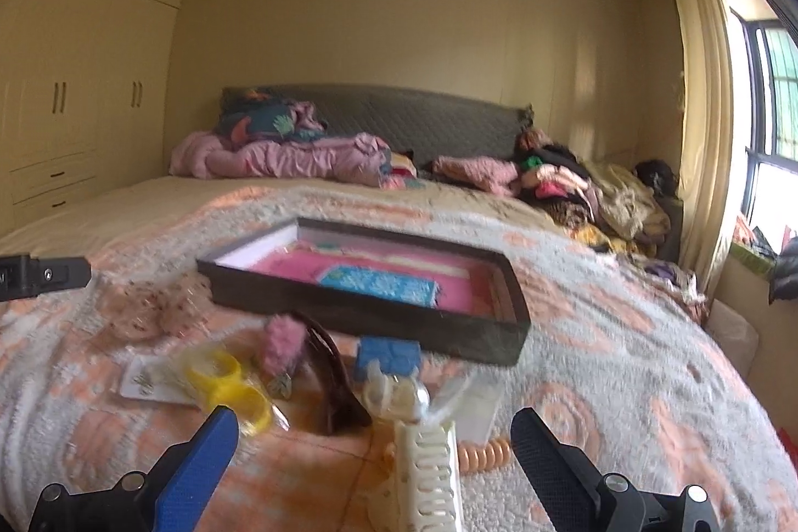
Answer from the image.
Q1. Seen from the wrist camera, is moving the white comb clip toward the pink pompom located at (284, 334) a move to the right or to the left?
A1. Left

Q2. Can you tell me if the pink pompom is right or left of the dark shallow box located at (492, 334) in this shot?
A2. Left

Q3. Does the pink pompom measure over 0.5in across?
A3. Yes

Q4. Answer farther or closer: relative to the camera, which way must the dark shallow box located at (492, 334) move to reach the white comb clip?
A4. Closer

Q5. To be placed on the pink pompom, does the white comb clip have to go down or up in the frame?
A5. Up

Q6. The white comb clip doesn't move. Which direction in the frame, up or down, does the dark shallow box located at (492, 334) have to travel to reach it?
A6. Down

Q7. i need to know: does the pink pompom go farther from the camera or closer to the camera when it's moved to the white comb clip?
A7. Closer

